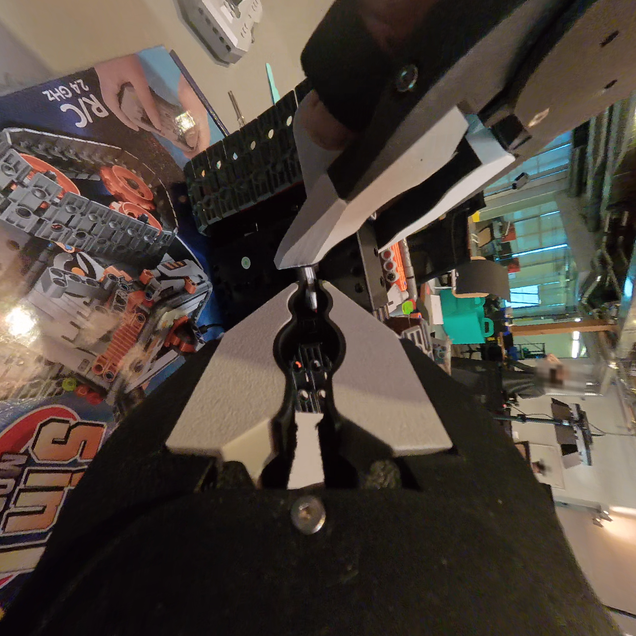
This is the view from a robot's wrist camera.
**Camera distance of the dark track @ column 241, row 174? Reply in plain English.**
The camera is separated from the dark track @ column 241, row 174 by 150 mm.

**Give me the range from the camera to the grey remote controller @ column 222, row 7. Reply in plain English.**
The range from the camera to the grey remote controller @ column 222, row 7 is 269 mm.

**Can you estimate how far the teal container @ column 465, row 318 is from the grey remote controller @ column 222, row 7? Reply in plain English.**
In the real scene, the grey remote controller @ column 222, row 7 and the teal container @ column 465, row 318 are separated by 2295 mm, point to point.

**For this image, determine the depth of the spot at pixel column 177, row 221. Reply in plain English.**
The depth of the spot at pixel column 177, row 221 is 178 mm.

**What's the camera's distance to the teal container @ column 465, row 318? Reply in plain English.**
The depth at the teal container @ column 465, row 318 is 2211 mm.

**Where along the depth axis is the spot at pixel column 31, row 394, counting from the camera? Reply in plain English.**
From the lens, the spot at pixel column 31, row 394 is about 115 mm away.

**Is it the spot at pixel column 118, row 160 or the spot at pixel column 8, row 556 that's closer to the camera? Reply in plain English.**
Between the spot at pixel column 118, row 160 and the spot at pixel column 8, row 556, the one more in the foreground is the spot at pixel column 8, row 556.

